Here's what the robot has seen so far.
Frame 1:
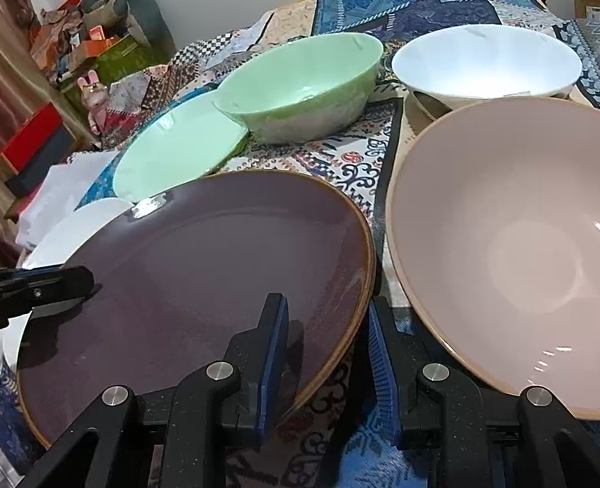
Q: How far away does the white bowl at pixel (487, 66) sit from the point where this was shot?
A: Roughly 237 mm.
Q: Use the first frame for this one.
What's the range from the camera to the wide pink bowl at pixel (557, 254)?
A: Roughly 137 mm.
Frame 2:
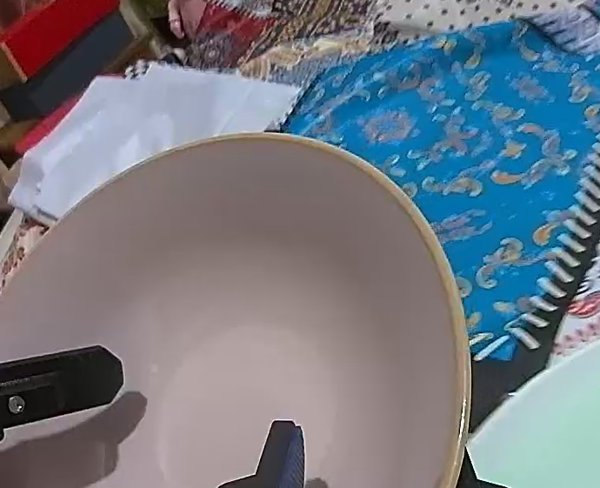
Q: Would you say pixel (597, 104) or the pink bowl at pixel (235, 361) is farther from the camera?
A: Pixel (597, 104).
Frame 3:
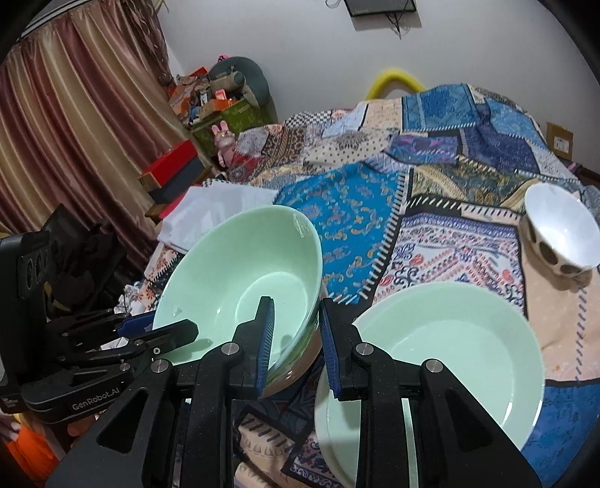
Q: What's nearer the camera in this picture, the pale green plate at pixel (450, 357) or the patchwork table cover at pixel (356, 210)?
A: The pale green plate.
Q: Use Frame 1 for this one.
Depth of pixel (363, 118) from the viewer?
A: Roughly 258 mm.
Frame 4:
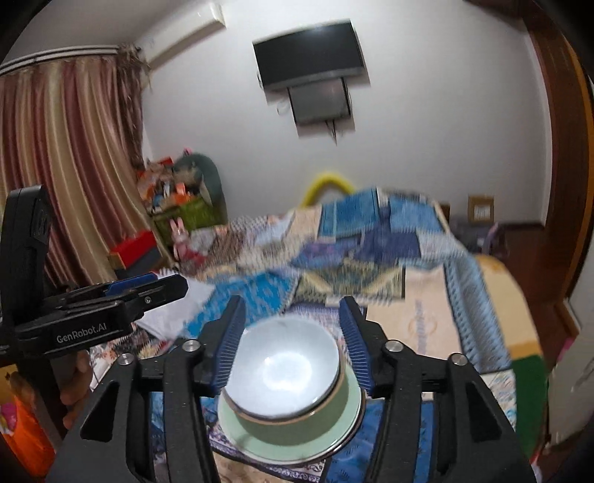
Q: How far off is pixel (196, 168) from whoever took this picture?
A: Roughly 1729 mm.
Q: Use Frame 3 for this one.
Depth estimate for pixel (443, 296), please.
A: Roughly 168 mm.
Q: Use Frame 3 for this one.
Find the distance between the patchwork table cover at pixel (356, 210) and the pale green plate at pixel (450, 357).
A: Roughly 237 mm.
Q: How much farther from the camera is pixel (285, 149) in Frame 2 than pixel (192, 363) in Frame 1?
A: 21 mm.
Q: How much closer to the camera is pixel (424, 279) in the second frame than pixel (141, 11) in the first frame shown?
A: 1183 mm.
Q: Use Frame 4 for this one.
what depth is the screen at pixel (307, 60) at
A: Roughly 1188 mm.
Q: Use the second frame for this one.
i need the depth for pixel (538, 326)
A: Roughly 190 mm.
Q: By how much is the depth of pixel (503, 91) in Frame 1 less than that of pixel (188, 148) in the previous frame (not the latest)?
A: 713 mm.
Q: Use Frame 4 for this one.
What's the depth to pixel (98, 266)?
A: Roughly 1233 mm.
